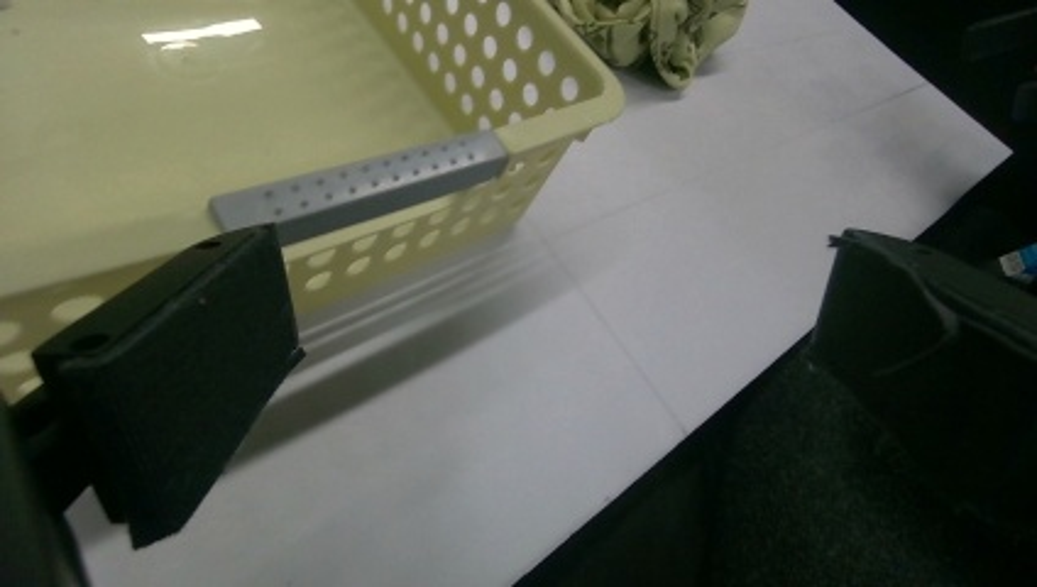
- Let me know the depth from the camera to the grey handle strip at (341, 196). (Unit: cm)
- 12.3 centimeters
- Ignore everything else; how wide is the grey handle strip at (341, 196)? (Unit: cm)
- 1.3 centimeters
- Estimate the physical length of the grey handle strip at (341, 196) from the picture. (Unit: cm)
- 7.4 centimeters
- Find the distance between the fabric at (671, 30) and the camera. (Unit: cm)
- 31.7 centimeters
